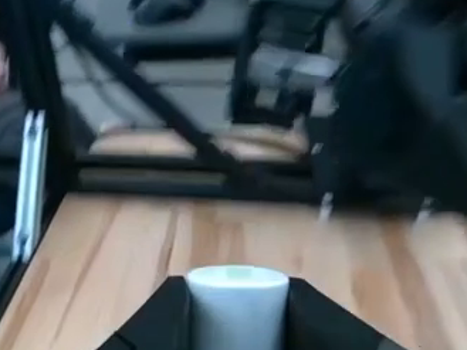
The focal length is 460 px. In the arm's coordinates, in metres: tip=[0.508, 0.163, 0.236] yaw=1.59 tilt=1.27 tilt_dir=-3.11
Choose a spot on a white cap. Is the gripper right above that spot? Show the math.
White cap: pixel (237, 315)
Where the gripper would land: (236, 296)
Gap right in the image ≈ -0.001 m
Gap up in the image ≈ -0.016 m
Image right, in the arm's axes = (cos(yaw), sin(yaw)) = (cos(1.59), sin(1.59)) = (-0.019, 1.000)
Image up, in the arm's axes = (-sin(yaw), cos(yaw)) = (-1.000, -0.019)
Move = gap right × image right + gap up × image up = -0.001 × (-0.019, 1.000) + (-0.016) × (-1.000, -0.019) = (0.016, -0.001) m
New position = tip + move = (0.508, 0.163) + (0.016, -0.001) = (0.524, 0.162) m
Distance to move = √(0.016² + (-0.001)²) = 0.016 m
Lined up (within 0.02 m)? 0.016 < 0.02, so yes
